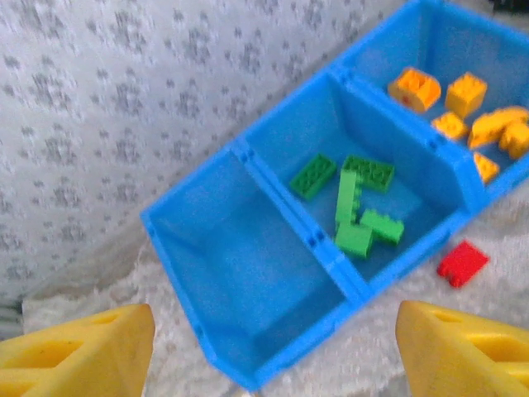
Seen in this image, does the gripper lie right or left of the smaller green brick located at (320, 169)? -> left
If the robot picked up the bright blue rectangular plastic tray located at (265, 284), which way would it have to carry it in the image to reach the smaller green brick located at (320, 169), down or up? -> up
